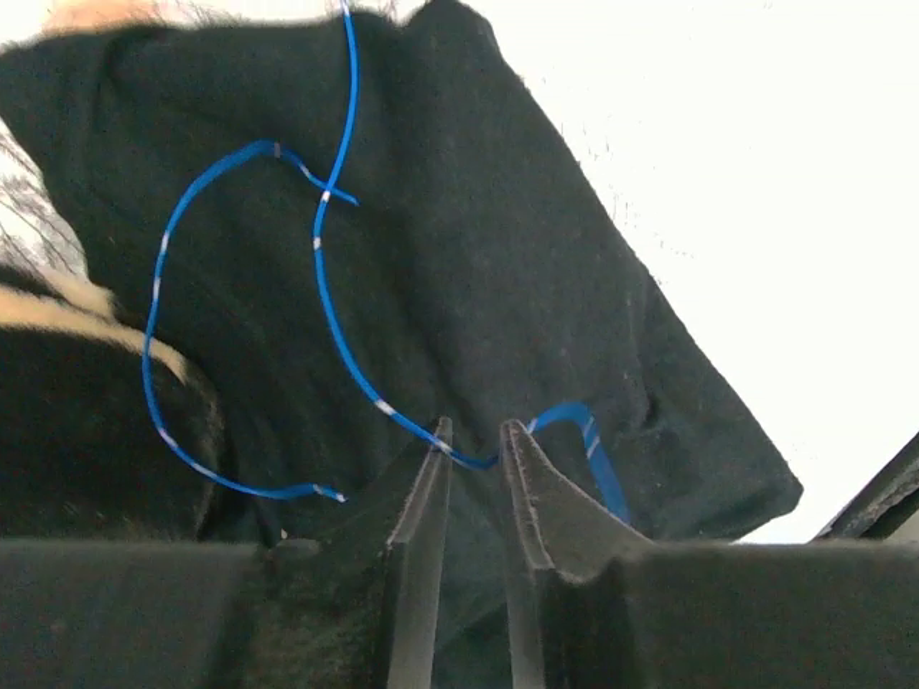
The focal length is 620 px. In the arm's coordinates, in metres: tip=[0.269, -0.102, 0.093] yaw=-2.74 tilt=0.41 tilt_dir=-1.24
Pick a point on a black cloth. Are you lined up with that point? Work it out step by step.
Black cloth: pixel (519, 286)
Where the gripper would land: (472, 333)
Gap right in the picture ~ 0.015 m
Gap up in the picture ~ 0.017 m
Picture right, in the arm's axes = (cos(yaw), sin(yaw)) = (cos(-2.74), sin(-2.74)) = (-0.920, -0.391)
Picture up, in the arm's axes = (-sin(yaw), cos(yaw)) = (0.391, -0.920)
Move = gap right * picture right + gap up * picture up = 0.015 * (-0.920, -0.391) + 0.017 * (0.391, -0.920) = (-0.007, -0.022) m
New position = tip + move = (0.269, -0.102) + (-0.007, -0.022) = (0.262, -0.124) m
Length of the move = sqrt((-0.007)**2 + (-0.022)**2) = 0.023 m
Lined up (within 0.02 m)? 0.023 >= 0.02, so no
